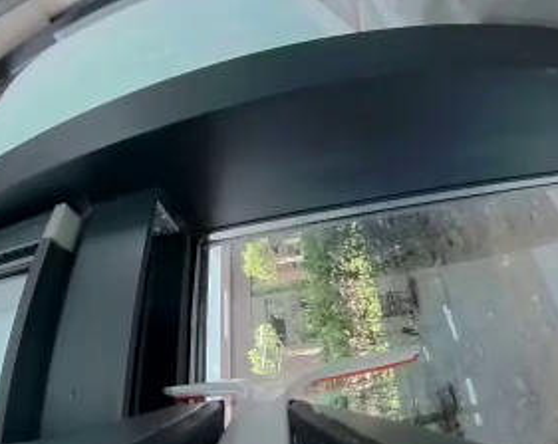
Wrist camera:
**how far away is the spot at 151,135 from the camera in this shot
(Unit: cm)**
~18.4 cm.

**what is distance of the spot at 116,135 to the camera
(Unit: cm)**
~18.9 cm.

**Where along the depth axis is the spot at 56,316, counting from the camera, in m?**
~0.166 m.

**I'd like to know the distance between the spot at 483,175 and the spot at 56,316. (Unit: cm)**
~35.7 cm.

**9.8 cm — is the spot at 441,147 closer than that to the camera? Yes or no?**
No.

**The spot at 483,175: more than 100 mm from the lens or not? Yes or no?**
Yes.

